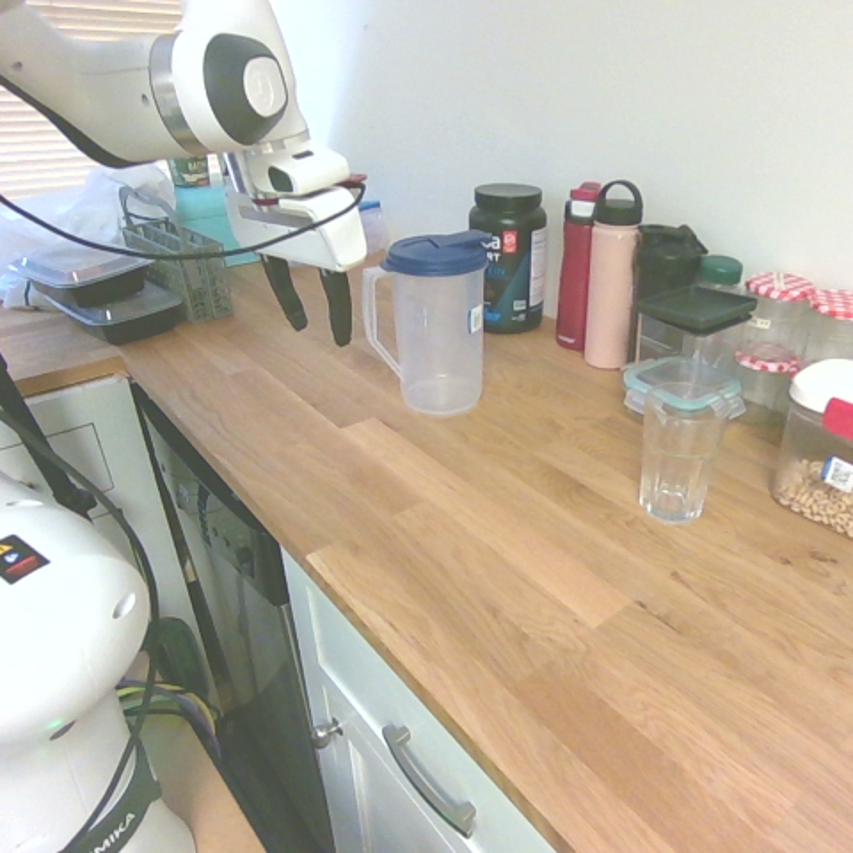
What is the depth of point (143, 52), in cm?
54.7
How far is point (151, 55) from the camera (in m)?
0.543
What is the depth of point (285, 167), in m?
0.646
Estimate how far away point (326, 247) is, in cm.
68.1
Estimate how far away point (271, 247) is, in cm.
75.1
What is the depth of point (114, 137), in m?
0.575
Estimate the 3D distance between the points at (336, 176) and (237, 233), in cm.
18.9
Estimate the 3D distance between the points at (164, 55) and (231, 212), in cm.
23.7
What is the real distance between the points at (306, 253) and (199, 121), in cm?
17.2
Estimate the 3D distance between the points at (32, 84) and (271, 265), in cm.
29.4
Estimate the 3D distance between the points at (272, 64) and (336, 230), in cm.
14.5
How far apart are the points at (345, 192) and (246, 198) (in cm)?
13.5
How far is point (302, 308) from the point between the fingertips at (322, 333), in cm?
4.5
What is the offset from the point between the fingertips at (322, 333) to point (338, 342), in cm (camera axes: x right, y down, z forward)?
2.7, 1.5, -3.6
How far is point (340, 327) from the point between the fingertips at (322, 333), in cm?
5.5
